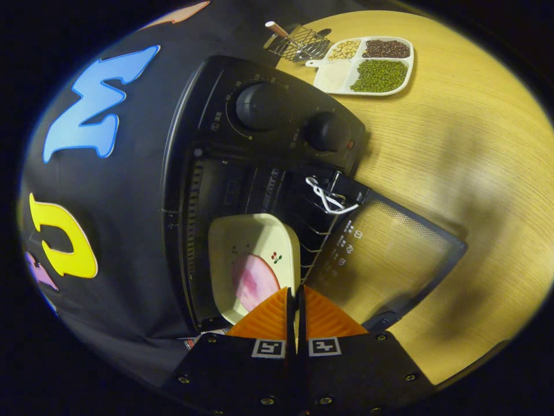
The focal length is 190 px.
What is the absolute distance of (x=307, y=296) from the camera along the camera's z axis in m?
0.119

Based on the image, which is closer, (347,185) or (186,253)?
(186,253)

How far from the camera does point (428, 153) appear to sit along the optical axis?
5.17 inches

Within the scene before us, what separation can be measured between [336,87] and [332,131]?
0.154m

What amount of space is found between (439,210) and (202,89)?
0.218 metres

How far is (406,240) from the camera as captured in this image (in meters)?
0.130

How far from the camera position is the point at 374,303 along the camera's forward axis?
0.508ft

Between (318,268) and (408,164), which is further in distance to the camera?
(318,268)

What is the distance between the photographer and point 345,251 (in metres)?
0.188

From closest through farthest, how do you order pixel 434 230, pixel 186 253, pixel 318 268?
pixel 434 230
pixel 186 253
pixel 318 268

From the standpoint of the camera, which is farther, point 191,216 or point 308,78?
point 308,78

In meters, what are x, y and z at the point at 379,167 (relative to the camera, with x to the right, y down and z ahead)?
(0.116, -0.054, 0.182)

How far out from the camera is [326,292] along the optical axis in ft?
0.699

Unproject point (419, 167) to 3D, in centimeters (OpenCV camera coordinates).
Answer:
(14.3, -4.8, 14.2)

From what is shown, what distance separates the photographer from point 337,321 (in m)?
0.084

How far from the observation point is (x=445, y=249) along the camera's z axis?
0.294 feet

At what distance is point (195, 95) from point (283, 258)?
0.490 ft

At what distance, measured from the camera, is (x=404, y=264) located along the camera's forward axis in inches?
5.21

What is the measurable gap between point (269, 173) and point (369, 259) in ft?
0.619

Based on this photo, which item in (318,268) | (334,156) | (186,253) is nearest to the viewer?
(186,253)

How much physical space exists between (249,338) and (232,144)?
126mm

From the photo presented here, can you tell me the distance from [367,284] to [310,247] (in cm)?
8.1

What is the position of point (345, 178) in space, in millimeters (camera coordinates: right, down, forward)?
(70, -35, 176)
